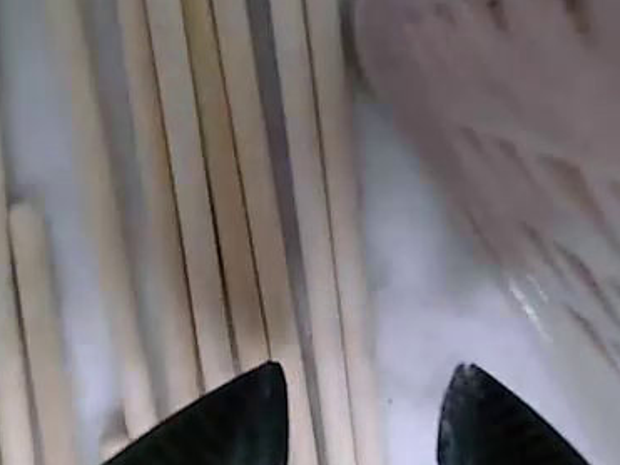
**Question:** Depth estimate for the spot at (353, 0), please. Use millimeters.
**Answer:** The depth is 155 mm.

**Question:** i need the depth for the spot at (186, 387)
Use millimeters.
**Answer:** 159 mm from the camera.

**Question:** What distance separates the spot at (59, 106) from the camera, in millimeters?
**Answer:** Maybe 149 mm.

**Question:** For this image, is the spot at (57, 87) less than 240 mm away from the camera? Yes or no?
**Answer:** yes

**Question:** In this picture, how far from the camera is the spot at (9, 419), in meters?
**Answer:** It's about 0.155 m away.

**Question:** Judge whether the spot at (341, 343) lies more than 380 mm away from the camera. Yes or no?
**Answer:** no

